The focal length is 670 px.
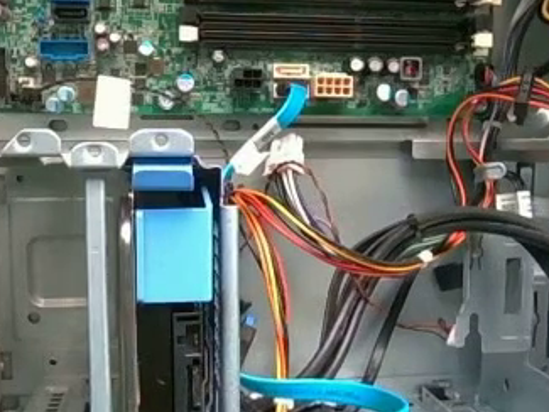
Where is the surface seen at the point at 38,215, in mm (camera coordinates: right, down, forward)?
(-118, 5, 329)

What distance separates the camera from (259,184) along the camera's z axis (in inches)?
13.27

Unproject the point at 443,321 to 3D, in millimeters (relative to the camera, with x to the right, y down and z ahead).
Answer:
(93, 64, 371)

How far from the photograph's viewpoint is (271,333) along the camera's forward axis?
13.56 inches

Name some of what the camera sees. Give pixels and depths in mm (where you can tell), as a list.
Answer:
- blue flat cable [387,407]
- disk [173,254]: 186 mm

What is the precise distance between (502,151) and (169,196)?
7.84 inches

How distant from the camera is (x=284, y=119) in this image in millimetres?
282

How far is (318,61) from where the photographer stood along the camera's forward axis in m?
0.328

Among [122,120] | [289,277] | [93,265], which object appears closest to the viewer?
[93,265]

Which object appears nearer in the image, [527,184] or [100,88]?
[100,88]

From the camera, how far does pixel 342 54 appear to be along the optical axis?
0.331m

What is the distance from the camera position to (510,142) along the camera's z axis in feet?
1.051

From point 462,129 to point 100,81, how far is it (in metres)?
0.175

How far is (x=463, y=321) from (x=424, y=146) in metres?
0.093

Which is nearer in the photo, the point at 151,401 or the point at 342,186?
the point at 151,401

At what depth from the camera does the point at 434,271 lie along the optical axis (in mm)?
366

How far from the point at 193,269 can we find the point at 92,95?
156mm

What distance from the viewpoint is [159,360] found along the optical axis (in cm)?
19.2
